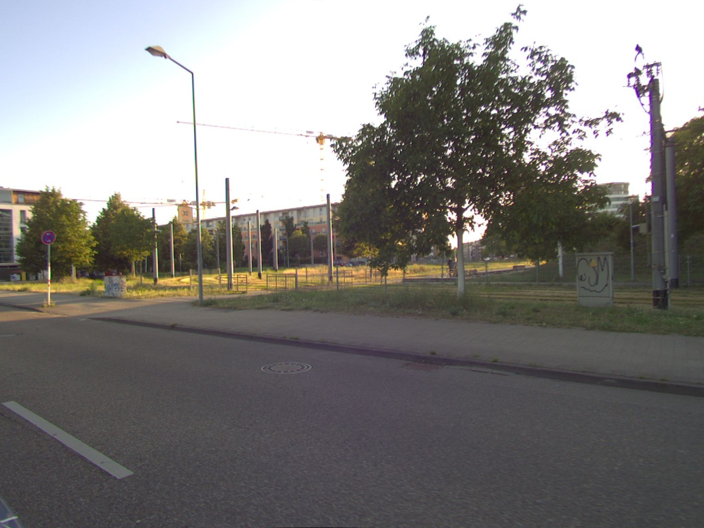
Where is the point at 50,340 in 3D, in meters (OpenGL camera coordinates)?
(-6.79, -1.69, -9.46)

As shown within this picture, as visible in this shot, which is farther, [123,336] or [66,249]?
[66,249]

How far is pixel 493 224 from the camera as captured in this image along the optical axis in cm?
1365

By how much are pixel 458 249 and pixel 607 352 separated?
6631 millimetres

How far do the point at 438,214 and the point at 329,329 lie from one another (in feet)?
14.5

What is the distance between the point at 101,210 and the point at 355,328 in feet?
192

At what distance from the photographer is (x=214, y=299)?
1904 cm

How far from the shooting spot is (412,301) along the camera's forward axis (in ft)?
44.3

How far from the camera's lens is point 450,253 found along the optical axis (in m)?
13.6

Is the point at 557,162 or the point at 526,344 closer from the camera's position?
the point at 526,344

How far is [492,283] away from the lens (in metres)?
24.3

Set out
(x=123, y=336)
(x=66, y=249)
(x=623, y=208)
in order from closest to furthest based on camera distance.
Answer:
(x=123, y=336)
(x=623, y=208)
(x=66, y=249)

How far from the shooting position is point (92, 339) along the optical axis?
9.60 m

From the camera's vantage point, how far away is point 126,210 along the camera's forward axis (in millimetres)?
50127

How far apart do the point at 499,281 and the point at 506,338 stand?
2016 cm

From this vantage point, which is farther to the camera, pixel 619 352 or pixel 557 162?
pixel 557 162

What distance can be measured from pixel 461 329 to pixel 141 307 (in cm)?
1275

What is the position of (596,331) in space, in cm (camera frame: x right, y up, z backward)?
(463, -124, -867)

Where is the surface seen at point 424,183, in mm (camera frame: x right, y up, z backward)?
(1873, 2035, -11626)

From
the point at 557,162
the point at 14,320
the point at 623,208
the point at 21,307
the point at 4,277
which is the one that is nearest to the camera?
the point at 557,162

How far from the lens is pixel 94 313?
15.6 metres

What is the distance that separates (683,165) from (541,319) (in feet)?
148

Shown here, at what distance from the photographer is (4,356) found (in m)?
7.65
